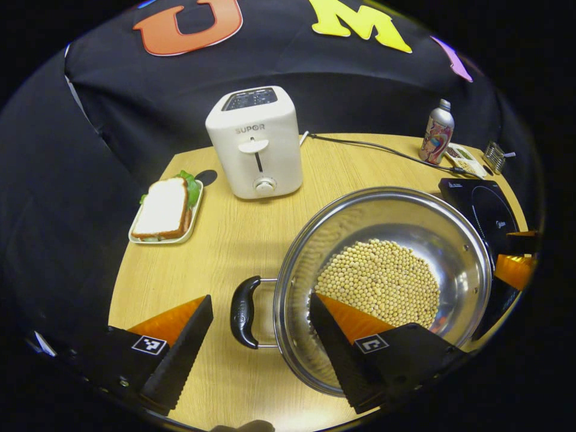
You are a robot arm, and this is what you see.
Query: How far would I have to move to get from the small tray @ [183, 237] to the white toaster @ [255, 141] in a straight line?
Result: 0.183 m
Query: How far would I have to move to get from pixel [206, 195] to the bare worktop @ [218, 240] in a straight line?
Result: 0.115 m
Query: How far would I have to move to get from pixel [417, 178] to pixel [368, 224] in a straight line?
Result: 0.211 m
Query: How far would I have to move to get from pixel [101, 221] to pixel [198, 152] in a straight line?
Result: 0.427 m
